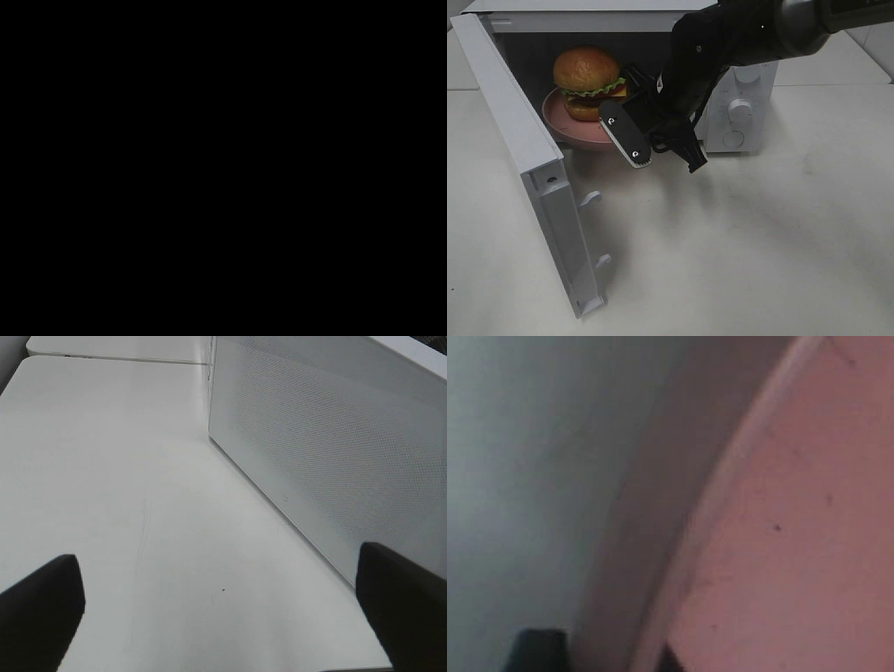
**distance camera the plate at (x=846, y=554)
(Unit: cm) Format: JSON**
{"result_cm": 13.8}

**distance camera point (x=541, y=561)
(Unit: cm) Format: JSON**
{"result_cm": 22.9}

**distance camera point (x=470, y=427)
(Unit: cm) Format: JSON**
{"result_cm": 20.2}

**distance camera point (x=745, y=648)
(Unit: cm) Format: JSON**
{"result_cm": 13.0}

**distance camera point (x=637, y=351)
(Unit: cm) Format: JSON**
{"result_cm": 22.4}

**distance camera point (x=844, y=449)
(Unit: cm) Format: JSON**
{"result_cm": 13.0}

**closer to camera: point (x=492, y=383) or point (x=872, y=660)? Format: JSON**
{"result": "point (x=872, y=660)"}

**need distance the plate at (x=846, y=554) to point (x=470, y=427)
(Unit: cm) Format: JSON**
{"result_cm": 10.1}

